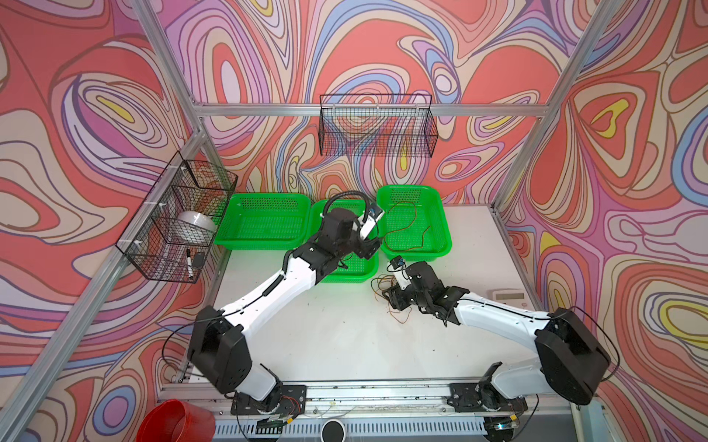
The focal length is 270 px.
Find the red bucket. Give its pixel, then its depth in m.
(184, 418), 0.594 m
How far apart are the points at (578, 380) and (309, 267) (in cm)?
48.5
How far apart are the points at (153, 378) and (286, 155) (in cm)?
83.1
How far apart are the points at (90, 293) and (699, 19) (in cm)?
135.1
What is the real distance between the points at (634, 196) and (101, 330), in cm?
126.8
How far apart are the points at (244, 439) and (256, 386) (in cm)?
22.5
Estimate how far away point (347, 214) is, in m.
0.606
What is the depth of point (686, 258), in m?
0.551
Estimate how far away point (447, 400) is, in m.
0.735
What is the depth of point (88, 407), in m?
0.554
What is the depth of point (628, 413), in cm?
67.5
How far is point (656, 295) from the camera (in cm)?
60.8
